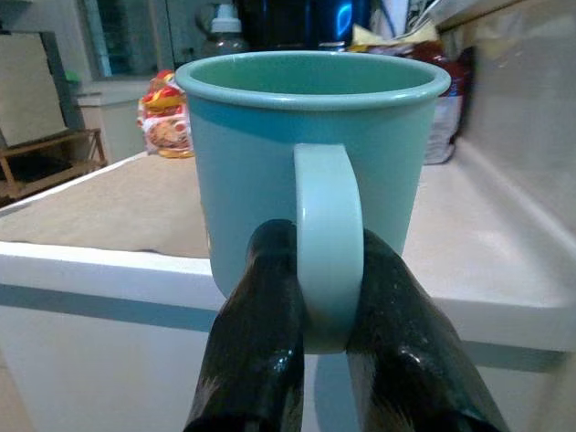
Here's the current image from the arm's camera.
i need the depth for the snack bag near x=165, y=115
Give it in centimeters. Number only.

63.2

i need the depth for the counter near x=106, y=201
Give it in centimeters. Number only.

46.2

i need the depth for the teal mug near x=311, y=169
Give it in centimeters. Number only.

8.1

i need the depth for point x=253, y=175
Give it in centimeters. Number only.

10.3

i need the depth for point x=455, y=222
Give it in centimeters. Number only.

34.0

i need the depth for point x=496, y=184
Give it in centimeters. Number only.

40.4

